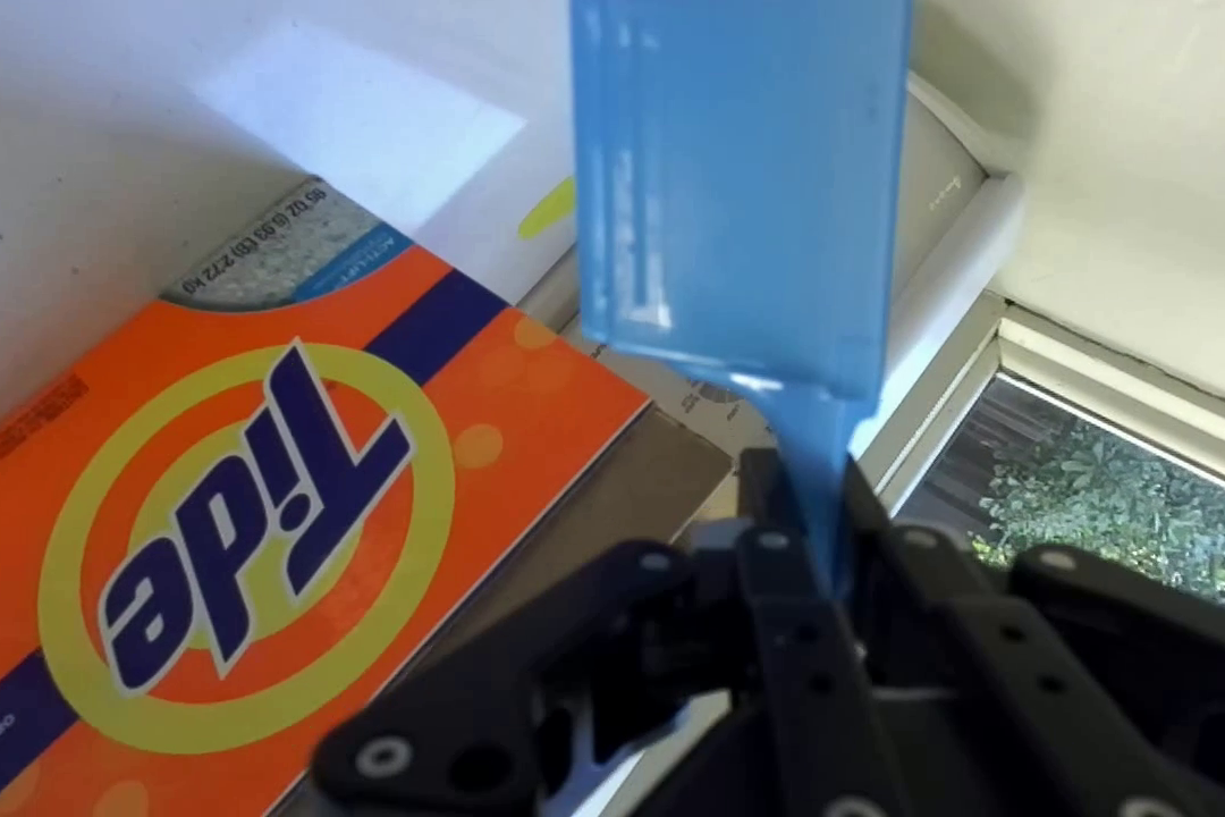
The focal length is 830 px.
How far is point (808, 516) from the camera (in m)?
0.152
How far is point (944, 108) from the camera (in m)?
0.592
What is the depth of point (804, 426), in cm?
15.3
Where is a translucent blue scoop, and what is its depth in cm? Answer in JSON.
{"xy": [738, 193], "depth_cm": 14.3}
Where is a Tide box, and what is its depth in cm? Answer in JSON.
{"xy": [252, 545], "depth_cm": 25.5}
